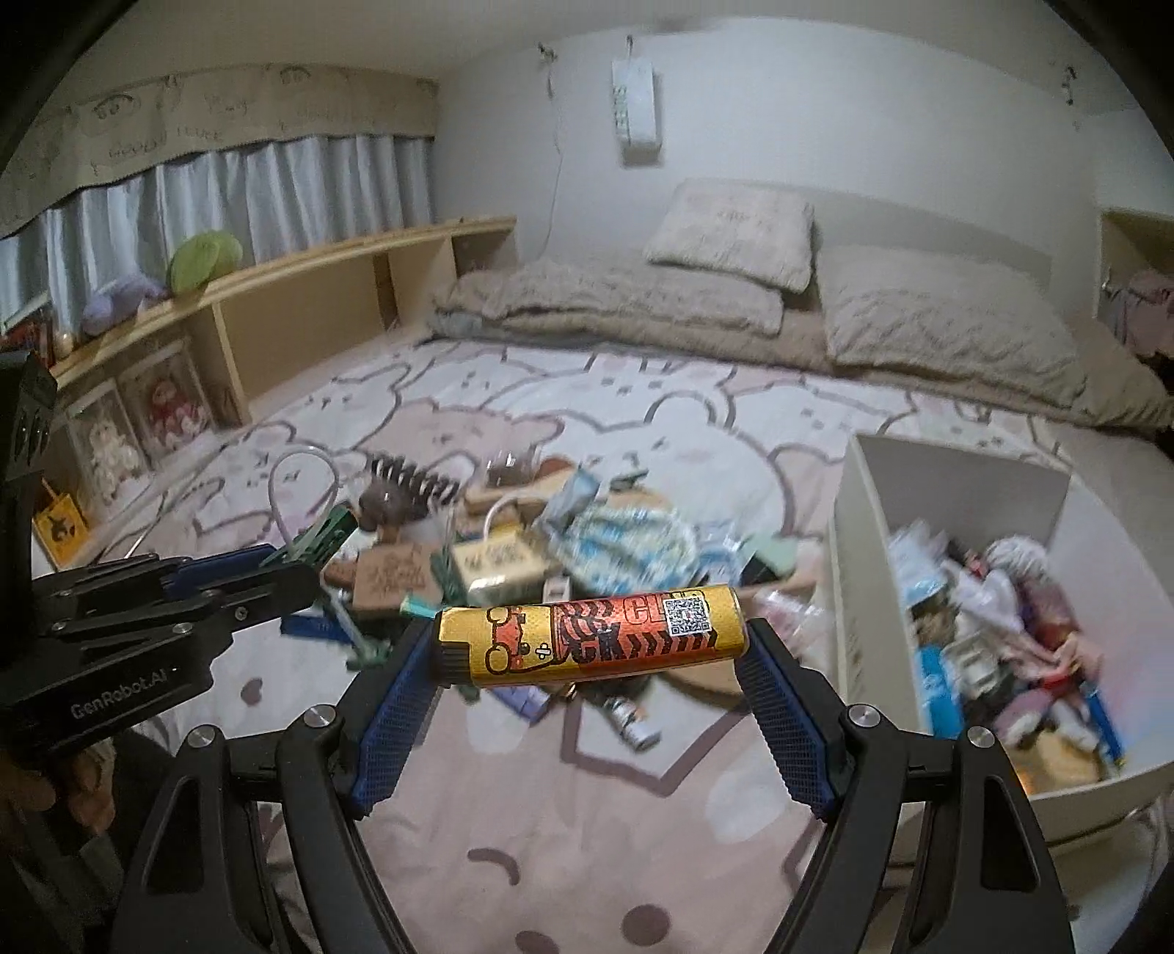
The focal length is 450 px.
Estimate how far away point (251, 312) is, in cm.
76.8
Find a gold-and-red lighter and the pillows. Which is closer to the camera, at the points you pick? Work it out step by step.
Gold-and-red lighter: pixel (588, 635), depth ≈ 10.2 cm
Pillows: pixel (947, 323), depth ≈ 65.0 cm
Depths: 10.2 < 65.0
Closer to the camera: gold-and-red lighter
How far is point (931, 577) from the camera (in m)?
0.254
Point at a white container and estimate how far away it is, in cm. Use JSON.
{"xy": [859, 588], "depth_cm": 23.5}
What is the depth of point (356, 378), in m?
0.827
